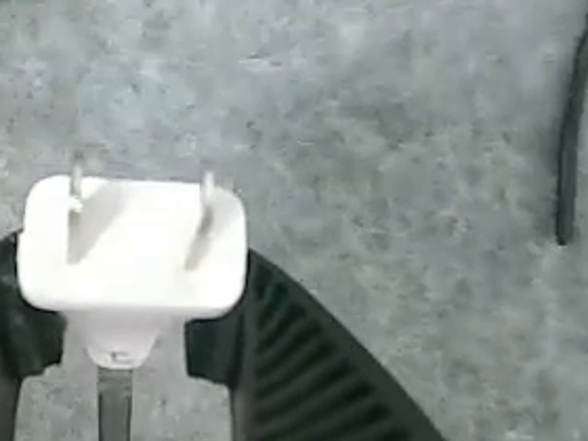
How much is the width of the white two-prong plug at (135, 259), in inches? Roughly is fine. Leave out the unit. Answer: 1
